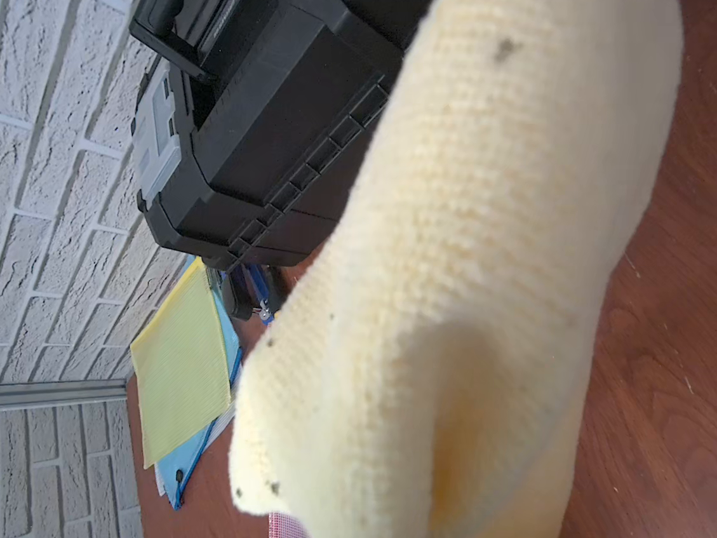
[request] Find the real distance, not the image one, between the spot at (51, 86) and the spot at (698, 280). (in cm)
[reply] 62.3 cm.
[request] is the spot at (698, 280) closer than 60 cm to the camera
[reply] Yes.
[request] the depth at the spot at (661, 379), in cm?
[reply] 25.3 cm.
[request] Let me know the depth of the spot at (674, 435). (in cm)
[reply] 24.4 cm.
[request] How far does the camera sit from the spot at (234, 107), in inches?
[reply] 13.0 in.
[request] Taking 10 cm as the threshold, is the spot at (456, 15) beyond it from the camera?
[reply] No.
